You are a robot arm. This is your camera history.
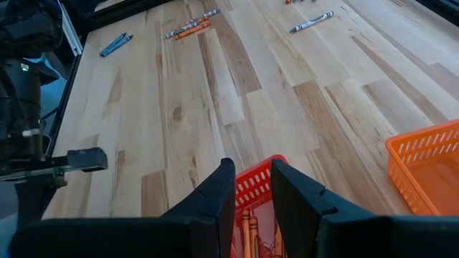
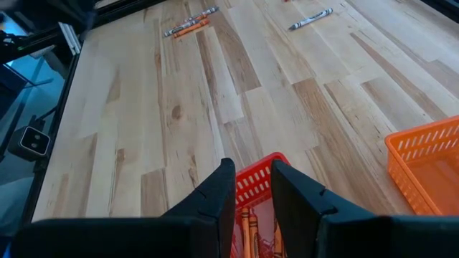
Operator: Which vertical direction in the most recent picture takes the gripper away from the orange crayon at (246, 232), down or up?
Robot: up
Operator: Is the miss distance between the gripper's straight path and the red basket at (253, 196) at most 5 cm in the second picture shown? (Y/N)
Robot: N.
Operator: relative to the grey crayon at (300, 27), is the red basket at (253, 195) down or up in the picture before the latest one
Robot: down
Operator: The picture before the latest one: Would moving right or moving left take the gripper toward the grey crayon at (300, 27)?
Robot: right
